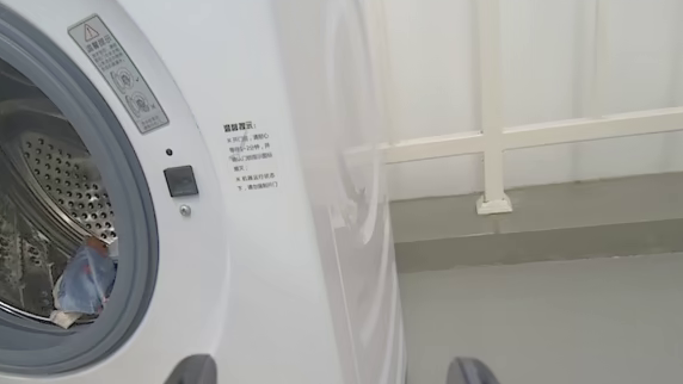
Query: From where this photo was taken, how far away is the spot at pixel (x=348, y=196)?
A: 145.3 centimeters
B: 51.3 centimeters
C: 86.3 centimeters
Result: B
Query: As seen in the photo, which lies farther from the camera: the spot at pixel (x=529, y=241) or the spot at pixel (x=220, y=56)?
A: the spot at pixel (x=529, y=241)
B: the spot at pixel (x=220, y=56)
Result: A
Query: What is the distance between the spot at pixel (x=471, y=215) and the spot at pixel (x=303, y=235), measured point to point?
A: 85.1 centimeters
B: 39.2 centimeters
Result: A
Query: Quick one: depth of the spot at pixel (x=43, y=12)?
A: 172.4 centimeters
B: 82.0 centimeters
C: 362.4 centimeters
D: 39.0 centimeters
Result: D
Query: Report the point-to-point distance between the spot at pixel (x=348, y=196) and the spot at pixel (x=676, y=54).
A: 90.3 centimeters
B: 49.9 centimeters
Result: A
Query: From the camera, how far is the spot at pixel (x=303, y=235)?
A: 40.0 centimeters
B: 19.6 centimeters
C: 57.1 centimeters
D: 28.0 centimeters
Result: A
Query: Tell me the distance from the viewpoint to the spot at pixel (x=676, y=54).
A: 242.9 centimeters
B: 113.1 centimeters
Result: B
